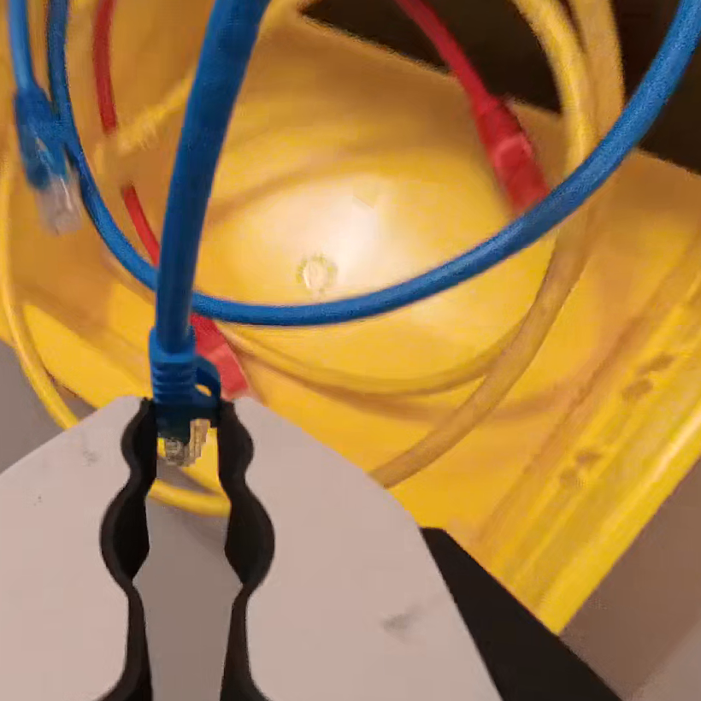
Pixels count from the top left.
Could you estimate how far the surface at (26,513) is from the camera? Tell me briefly. -> 0.086 m or so.
If I'm looking through this camera, how far away is the surface at (197,97)? Tell me briefly. -> I'd say 0.086 m.
distance from camera to the surface at (462,167)? Tell me briefly. -> It's about 0.248 m away.
Next: depth of the surface at (38,409) minus depth of the surface at (356,650). Tell me briefly. -> The gap is 0.184 m.
Say the depth of the surface at (326,175). Tell me briefly. -> The depth is 0.256 m.
